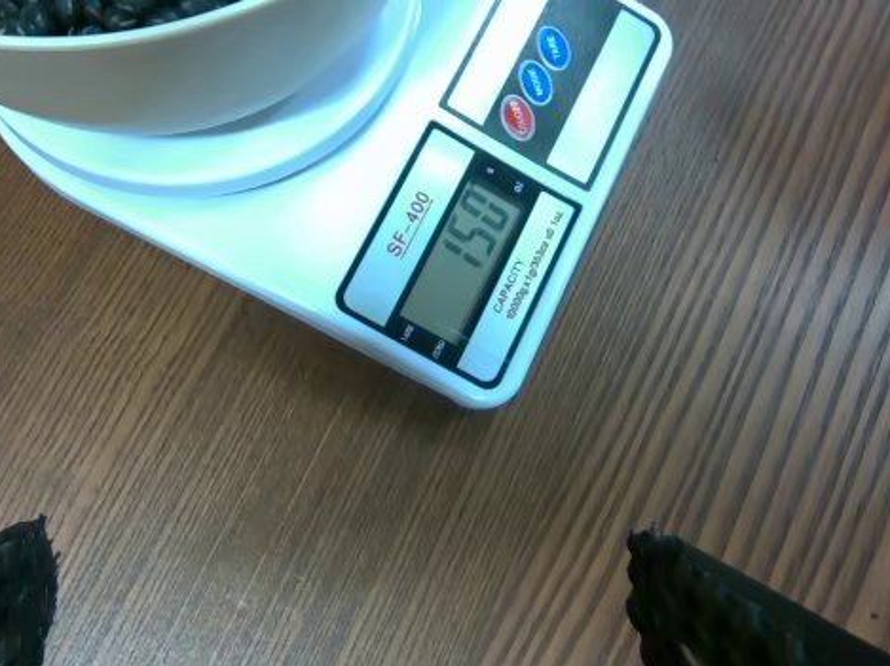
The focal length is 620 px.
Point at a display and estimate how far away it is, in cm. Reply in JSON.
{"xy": [482, 221], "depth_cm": 19.1}
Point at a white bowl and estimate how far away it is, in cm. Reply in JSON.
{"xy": [179, 76], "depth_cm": 12.1}
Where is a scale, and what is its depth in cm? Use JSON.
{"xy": [389, 205], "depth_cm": 18.7}
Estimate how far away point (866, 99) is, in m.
0.226
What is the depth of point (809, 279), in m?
0.212
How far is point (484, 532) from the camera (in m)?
0.192
